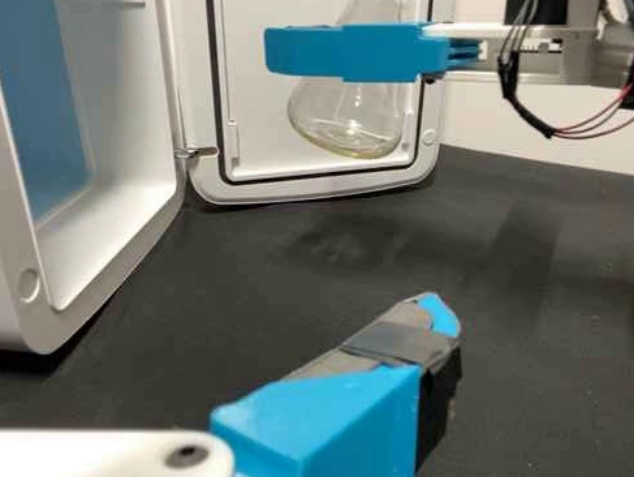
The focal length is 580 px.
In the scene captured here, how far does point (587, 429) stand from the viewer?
0.321 m

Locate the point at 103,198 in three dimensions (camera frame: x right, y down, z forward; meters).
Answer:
(-0.190, -0.035, 0.535)

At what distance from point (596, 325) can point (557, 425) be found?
0.392 feet

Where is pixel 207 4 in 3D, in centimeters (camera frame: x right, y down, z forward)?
(-9.0, -19.5, 50.1)

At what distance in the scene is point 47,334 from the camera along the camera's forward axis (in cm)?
34.8

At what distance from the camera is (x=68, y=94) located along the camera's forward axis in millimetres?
517

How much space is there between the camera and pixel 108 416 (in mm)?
328

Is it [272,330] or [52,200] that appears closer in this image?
[272,330]

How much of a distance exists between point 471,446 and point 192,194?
40.1cm

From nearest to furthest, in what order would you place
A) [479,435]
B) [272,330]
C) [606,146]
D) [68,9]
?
[479,435]
[272,330]
[68,9]
[606,146]

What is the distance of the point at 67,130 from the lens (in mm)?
522

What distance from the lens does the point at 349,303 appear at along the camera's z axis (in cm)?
43.5

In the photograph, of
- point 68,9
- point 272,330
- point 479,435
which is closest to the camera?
point 479,435

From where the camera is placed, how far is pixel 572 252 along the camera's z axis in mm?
515

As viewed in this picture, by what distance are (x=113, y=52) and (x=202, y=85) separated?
0.074m

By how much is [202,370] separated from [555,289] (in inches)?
11.05

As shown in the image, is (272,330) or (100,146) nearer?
(272,330)

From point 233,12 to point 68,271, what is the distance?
0.845 feet

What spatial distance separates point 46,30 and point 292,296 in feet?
0.919

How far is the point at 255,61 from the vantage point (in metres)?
0.536

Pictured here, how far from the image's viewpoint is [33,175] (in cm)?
47.9

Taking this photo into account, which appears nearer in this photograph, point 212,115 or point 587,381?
point 587,381

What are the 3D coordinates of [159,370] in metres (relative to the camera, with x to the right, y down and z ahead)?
(-0.096, 0.081, 0.362)
